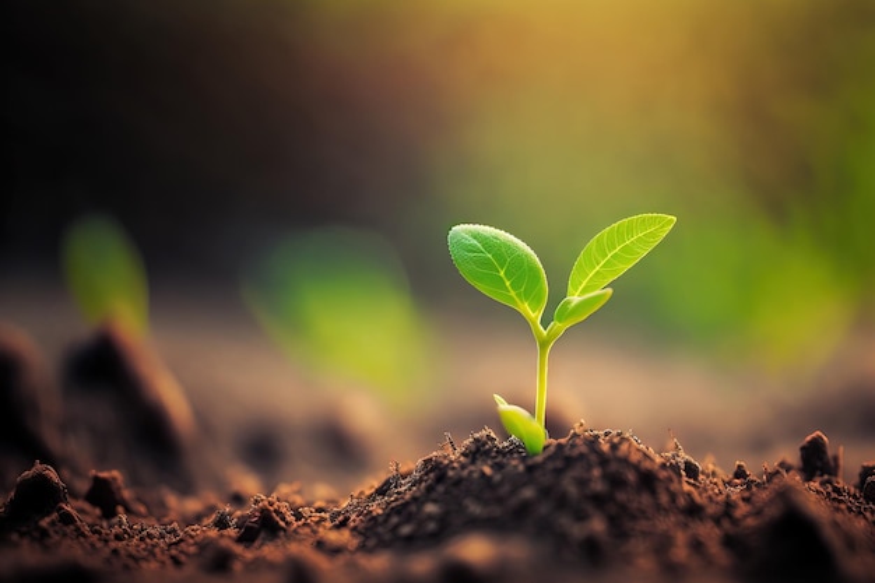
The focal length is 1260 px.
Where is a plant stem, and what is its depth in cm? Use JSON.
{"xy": [543, 379], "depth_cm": 25.2}
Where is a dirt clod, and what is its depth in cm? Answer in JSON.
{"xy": [112, 495], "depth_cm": 29.5}
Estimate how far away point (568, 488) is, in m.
0.23
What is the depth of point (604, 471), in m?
0.23
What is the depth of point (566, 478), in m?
0.23
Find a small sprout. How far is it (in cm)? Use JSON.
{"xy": [531, 290], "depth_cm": 25.1}
